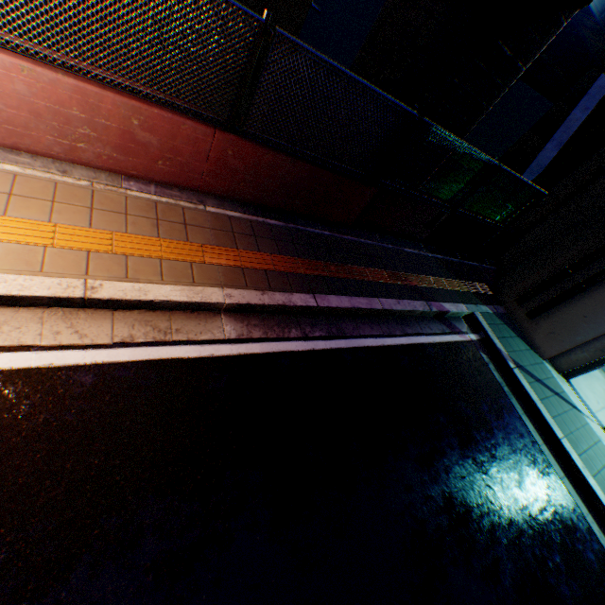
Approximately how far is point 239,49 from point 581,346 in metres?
17.3

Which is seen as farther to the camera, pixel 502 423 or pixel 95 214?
pixel 502 423

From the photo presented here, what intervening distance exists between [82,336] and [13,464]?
1093mm

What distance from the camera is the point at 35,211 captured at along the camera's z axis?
124 inches

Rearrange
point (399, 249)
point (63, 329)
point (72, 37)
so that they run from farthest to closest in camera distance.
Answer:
1. point (72, 37)
2. point (399, 249)
3. point (63, 329)

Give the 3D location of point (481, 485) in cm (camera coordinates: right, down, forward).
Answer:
(249, 255, 421)

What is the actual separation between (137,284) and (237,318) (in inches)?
46.8

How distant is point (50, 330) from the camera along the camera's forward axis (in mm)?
2760

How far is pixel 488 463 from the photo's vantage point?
453 cm

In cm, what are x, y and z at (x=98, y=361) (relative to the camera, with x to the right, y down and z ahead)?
(-190, 55, 281)

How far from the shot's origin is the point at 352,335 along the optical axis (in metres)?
4.71

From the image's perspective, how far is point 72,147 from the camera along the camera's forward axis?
11.6 ft

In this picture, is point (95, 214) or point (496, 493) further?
point (496, 493)

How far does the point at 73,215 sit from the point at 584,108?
135 ft

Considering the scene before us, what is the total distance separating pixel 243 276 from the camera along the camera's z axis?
404cm

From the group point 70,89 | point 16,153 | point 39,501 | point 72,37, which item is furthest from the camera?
point 72,37

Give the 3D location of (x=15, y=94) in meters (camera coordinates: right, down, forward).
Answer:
(-2.86, -2.08, 3.02)

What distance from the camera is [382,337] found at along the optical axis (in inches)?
199

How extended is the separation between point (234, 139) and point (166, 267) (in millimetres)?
1946

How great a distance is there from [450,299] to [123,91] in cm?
656

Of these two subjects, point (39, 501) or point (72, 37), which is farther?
point (72, 37)

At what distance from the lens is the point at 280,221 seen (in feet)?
17.1

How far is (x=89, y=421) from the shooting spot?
253cm
